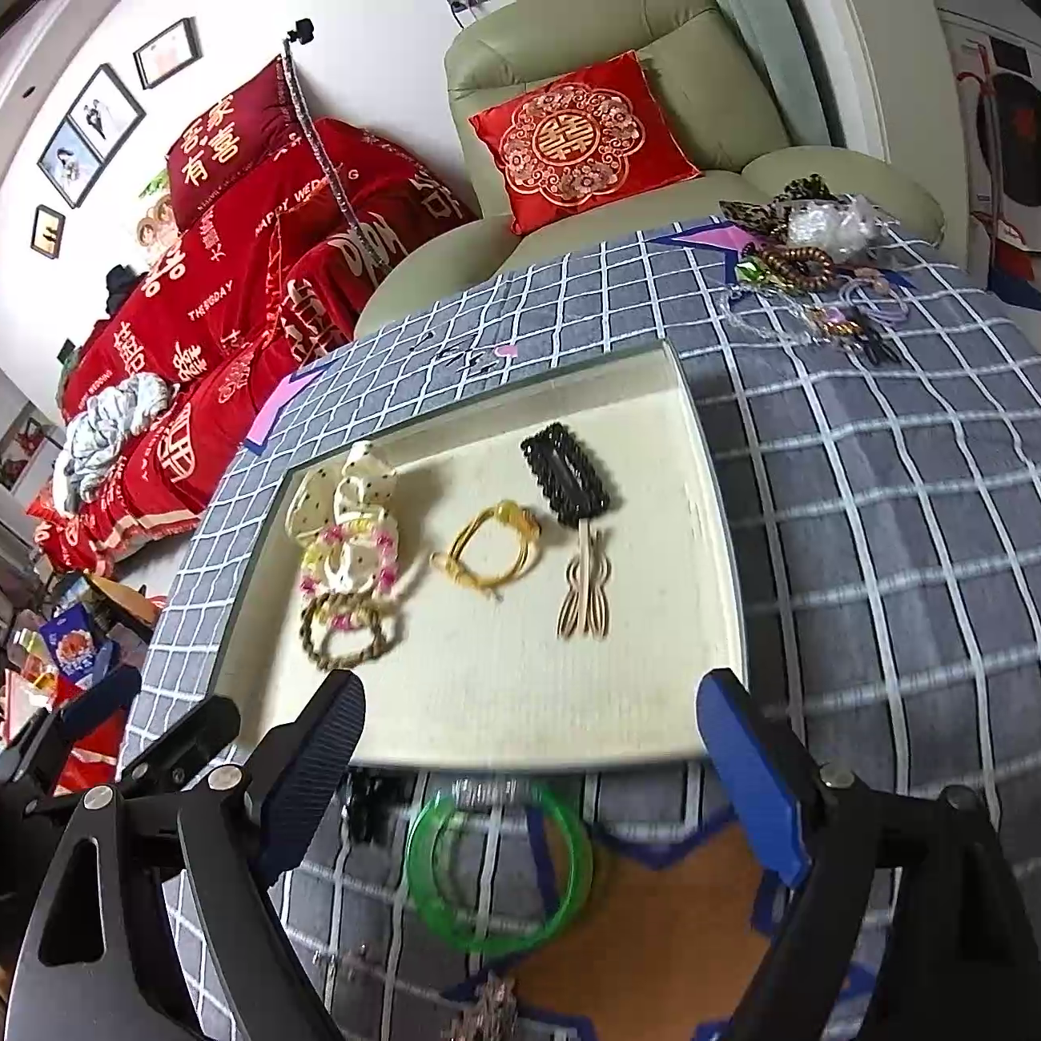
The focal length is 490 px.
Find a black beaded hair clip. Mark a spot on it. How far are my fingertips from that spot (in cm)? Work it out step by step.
Where the fingertips would meet: at (533, 683), depth: about 12.9 cm
Black beaded hair clip: at (575, 493), depth: about 24.5 cm
Ahead = object depth - fingertip depth = 24.5 - 12.9 = 11.6 cm
Right of the fingertips: about 2.2 cm
Down from the fingertips: about -6.3 cm
Total distance = sqrt(ahead^2 + right^2 + down^2) = sqrt(11.6^2 + 2.2^2 + (-6.3)^2) = 13.4 cm
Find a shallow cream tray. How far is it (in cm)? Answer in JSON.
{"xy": [477, 685], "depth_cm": 21.6}
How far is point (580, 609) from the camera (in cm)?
21.5
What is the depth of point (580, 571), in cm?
22.5
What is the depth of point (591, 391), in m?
0.28
